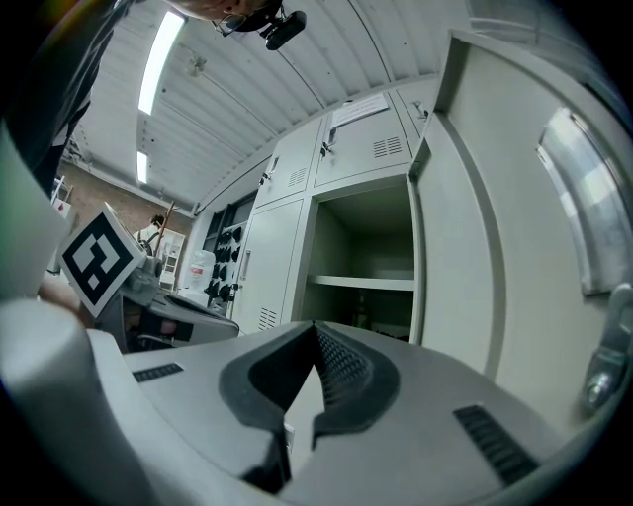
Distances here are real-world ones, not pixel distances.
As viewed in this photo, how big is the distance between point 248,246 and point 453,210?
21.76 inches

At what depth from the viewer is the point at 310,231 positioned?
0.380 meters

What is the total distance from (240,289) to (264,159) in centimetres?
191.4

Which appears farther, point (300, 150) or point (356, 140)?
point (300, 150)

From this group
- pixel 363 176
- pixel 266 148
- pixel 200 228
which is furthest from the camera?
pixel 200 228

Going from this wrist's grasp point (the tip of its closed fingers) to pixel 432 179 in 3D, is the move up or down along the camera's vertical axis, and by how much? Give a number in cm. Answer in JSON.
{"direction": "up", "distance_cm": 16.3}

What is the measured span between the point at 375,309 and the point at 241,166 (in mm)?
2677

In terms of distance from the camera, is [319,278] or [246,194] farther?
[246,194]

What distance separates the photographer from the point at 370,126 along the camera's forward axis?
0.354m

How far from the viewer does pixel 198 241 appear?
302.0cm

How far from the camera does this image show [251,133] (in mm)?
1580

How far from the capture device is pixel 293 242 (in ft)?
1.255

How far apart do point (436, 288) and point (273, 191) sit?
1.824 ft

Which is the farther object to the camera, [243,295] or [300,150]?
[300,150]

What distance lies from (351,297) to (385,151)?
527 millimetres

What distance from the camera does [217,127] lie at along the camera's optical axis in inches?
56.07

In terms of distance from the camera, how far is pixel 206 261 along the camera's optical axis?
4.856 ft

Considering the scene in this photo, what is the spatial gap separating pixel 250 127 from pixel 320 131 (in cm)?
172.0

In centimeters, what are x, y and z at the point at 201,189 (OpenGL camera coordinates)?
(-266.8, 139.6, -278.5)

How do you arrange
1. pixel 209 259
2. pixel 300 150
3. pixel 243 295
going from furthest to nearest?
pixel 209 259 → pixel 300 150 → pixel 243 295

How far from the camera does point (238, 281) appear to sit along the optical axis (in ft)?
1.591

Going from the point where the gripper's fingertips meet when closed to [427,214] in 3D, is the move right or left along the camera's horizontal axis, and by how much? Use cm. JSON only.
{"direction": "right", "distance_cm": 18.9}

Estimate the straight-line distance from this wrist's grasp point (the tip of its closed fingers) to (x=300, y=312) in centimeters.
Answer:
24.8

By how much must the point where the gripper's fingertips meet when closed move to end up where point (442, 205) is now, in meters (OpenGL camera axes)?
(0.176, 0.114, -0.056)

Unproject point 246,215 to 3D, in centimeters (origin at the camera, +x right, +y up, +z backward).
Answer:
(-126.3, 60.8, -249.2)

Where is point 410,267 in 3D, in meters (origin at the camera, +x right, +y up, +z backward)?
(0.380, -0.071, -0.547)

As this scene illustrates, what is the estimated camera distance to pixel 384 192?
1.066 ft
